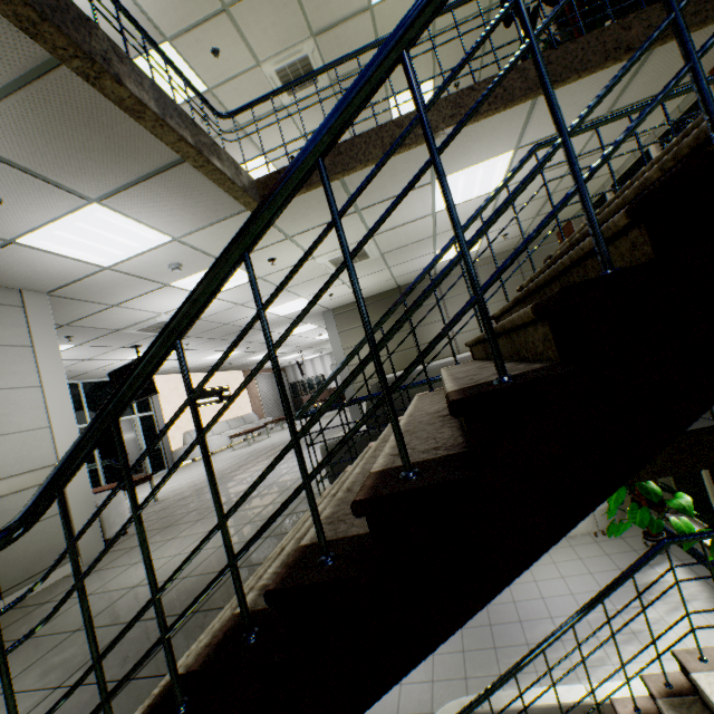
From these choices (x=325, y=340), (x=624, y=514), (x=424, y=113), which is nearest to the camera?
(x=424, y=113)

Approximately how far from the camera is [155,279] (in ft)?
16.4

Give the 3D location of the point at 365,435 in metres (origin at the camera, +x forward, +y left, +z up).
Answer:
(3.85, -0.09, -0.85)

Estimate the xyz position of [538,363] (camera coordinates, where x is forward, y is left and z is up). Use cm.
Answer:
(113, -57, -2)

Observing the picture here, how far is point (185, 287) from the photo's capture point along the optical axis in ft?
18.3

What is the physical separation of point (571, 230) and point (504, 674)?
8.09 metres

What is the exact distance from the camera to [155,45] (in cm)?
310

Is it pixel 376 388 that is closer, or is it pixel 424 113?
pixel 424 113

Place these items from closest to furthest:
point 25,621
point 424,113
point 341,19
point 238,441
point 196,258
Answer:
point 424,113
point 25,621
point 196,258
point 341,19
point 238,441

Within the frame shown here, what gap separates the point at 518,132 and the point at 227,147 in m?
6.34

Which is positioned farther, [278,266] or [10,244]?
[278,266]

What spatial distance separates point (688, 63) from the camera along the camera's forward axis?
799 mm

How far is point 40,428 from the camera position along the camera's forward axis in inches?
159

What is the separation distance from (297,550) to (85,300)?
5.58 metres

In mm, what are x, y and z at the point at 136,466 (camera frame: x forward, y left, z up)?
(1114, 688, -343)

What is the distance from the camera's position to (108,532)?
4406 millimetres

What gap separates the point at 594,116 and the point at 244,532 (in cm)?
589

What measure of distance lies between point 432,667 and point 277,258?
22.5 feet

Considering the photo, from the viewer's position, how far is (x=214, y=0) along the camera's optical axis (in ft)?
16.3

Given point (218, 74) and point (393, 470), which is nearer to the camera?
point (393, 470)

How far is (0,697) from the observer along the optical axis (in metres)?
1.99

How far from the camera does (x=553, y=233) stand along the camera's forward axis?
863 centimetres

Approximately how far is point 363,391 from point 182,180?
7.23 metres
